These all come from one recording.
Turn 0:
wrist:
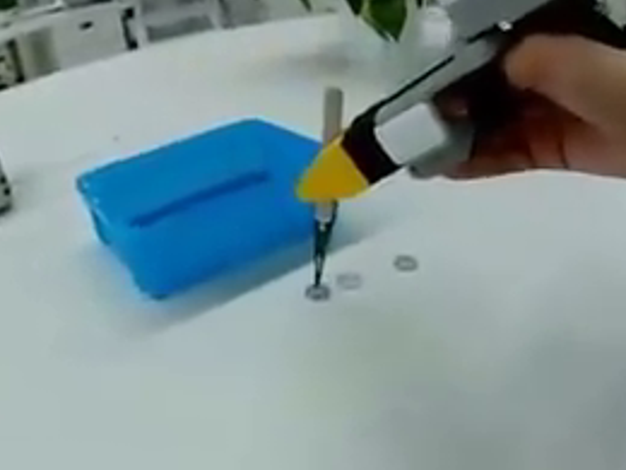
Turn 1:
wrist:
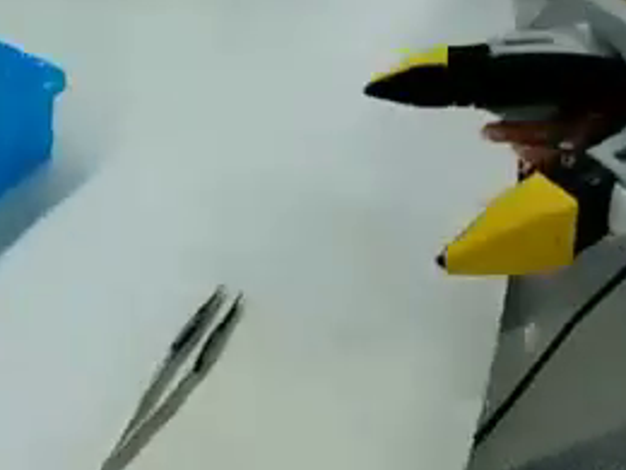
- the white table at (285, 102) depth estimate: 36.9 centimetres
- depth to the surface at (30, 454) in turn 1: 15.8 centimetres
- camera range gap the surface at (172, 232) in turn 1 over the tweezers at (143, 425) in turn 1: 6.7 centimetres
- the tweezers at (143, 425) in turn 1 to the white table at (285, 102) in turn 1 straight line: 25.8 centimetres
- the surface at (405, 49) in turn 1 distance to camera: 53.2 centimetres
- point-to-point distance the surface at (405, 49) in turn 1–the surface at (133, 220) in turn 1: 39.9 centimetres
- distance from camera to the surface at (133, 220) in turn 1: 24.8 centimetres
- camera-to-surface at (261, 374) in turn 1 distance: 22.2 centimetres
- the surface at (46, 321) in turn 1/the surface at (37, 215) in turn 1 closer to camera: the surface at (46, 321) in turn 1
